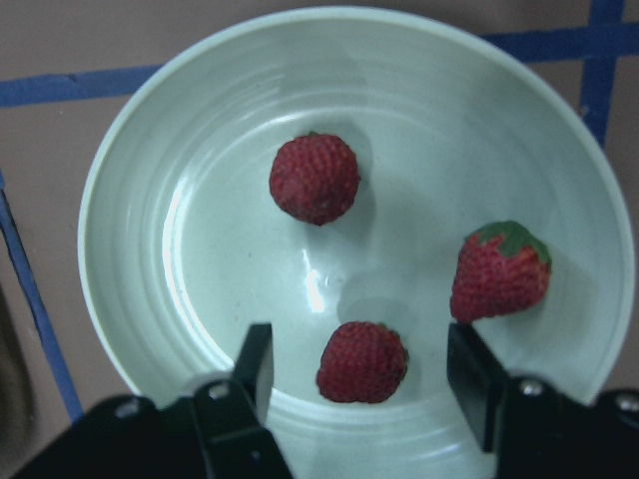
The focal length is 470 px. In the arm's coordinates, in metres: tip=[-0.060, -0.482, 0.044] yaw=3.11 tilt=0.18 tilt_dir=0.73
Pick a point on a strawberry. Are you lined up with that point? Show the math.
Strawberry: pixel (502, 276)
Spot straight below the gripper: (368, 306)
Error right in the picture ≈ 0.045 m
Error up in the picture ≈ 0.025 m
Picture right, in the arm's axes = (cos(yaw), sin(yaw)) = (cos(3.11), sin(3.11)) = (-1.000, 0.032)
Picture up, in the arm's axes = (-sin(yaw), cos(yaw)) = (-0.032, -1.000)
Move = error right × picture right + error up × picture up = 0.045 × (-1.000, 0.032) + 0.025 × (-0.032, -1.000) = (-0.046, -0.024) m
Target = tip + move = (-0.060, -0.482) + (-0.046, -0.024) = (-0.106, -0.506) m
Distance to move = √((-0.046)² + (-0.024)²) = 0.052 m
Lined up (within 0.02 m)? 0.052 ≥ 0.02, so no
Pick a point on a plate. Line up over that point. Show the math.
Plate: pixel (464, 142)
Spot straight below the gripper: (368, 306)
Error right in the picture ≈ 0.032 m
Error up in the picture ≈ 0.066 m
Picture right, in the arm's axes = (cos(yaw), sin(yaw)) = (cos(3.11), sin(3.11)) = (-1.000, 0.032)
Picture up, in the arm's axes = (-sin(yaw), cos(yaw)) = (-0.032, -1.000)
Move = error right × picture right + error up × picture up = 0.032 × (-1.000, 0.032) + 0.066 × (-0.032, -1.000) = (-0.034, -0.065) m
Target = tip + move = (-0.060, -0.482) + (-0.034, -0.065) = (-0.094, -0.547) m
Distance to move = √((-0.034)² + (-0.065)²) = 0.073 m
Lined up already (within 0.02 m)? 0.073 ≥ 0.02, so no
